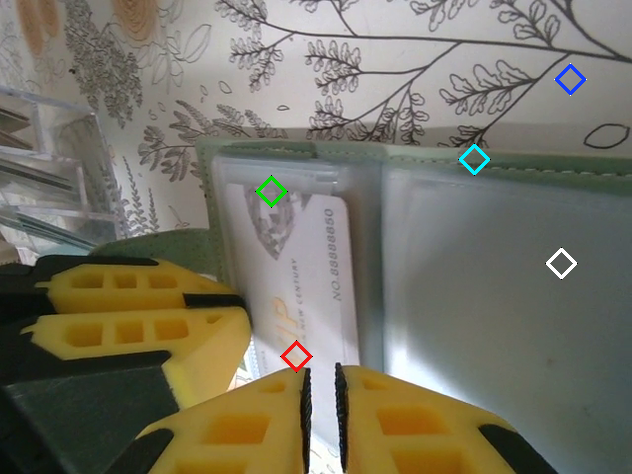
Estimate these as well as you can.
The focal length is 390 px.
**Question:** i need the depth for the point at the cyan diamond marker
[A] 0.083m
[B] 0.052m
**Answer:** [A] 0.083m

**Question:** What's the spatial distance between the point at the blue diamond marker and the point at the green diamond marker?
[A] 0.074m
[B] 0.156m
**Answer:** [A] 0.074m

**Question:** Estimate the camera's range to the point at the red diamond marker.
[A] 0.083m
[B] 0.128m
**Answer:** [B] 0.128m

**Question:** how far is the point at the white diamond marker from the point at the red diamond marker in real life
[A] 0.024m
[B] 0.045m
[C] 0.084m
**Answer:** [C] 0.084m

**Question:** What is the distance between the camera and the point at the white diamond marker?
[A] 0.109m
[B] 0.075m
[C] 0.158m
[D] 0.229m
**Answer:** [B] 0.075m

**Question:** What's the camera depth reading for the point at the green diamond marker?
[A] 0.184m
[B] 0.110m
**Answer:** [B] 0.110m

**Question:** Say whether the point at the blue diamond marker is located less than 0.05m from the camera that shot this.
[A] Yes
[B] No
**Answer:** [B] No

